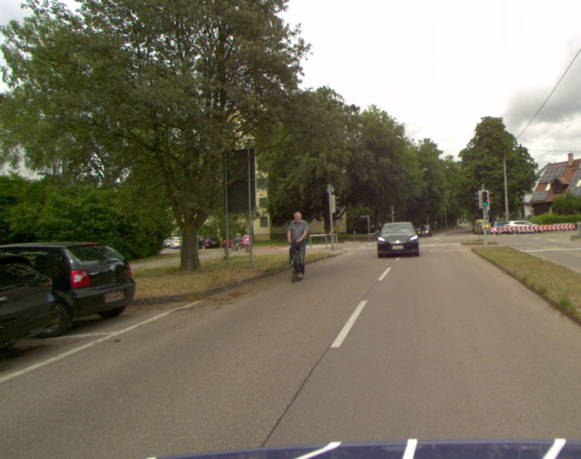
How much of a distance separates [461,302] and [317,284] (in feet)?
15.2

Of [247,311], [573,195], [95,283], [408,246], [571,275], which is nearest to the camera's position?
[95,283]

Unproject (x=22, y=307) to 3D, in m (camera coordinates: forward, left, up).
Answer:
(6.63, 3.12, -0.96)

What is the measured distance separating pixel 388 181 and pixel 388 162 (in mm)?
2890

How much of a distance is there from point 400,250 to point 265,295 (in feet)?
26.8

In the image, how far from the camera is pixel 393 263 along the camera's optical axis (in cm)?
1602

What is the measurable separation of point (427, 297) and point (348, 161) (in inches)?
1502

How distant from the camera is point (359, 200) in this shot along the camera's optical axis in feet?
179

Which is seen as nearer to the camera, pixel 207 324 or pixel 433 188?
pixel 207 324

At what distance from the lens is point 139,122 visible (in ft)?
35.3

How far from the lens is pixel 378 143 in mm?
47664

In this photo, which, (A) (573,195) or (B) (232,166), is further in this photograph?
(A) (573,195)

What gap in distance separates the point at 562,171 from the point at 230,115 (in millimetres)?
53887

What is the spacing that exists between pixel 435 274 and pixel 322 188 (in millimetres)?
35881

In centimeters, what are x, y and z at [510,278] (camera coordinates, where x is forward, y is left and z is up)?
(1014, -562, -126)

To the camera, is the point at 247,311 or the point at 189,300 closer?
the point at 247,311

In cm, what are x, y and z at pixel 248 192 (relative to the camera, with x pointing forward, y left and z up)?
(1442, 107, 114)

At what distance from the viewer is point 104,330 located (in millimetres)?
8887

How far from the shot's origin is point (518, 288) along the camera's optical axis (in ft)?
29.9

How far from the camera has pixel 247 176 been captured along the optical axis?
572 inches

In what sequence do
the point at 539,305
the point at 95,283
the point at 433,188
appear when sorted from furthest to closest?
the point at 433,188 → the point at 95,283 → the point at 539,305

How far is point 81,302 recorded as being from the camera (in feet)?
26.2

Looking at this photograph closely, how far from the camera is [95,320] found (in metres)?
8.06
